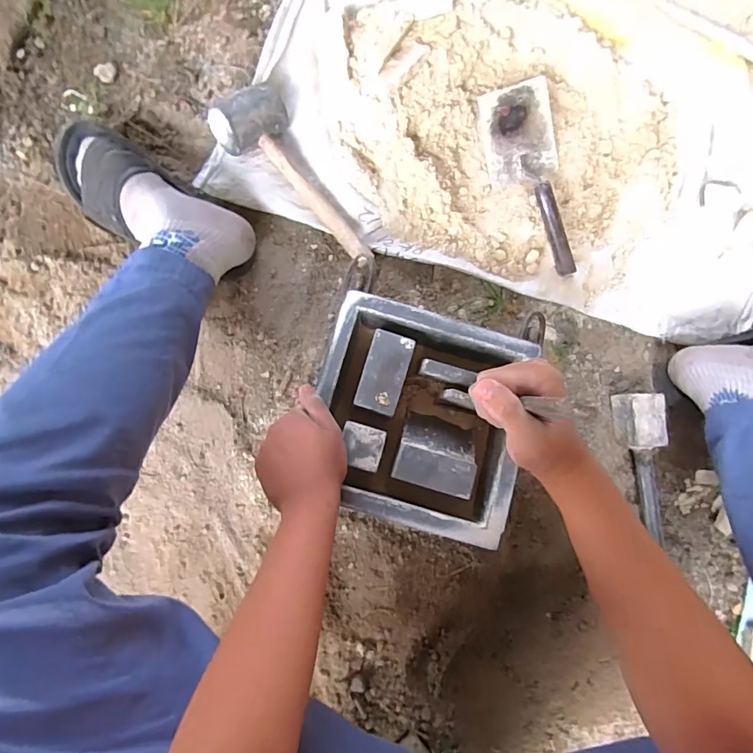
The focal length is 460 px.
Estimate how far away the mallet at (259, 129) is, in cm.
63.5
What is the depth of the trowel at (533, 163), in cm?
67.6
